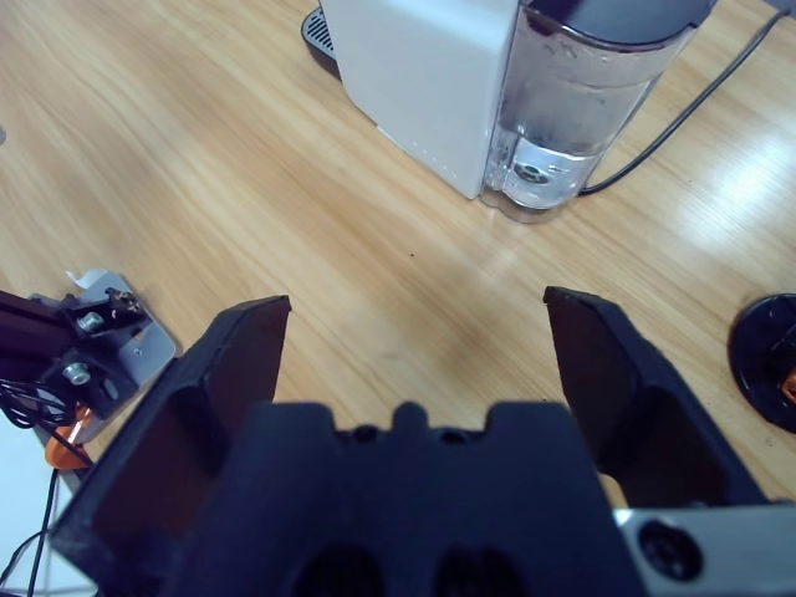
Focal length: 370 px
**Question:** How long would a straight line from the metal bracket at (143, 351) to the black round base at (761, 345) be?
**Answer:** 0.491 m

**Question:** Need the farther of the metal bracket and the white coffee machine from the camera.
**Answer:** the metal bracket

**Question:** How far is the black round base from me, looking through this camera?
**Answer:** 0.277 m

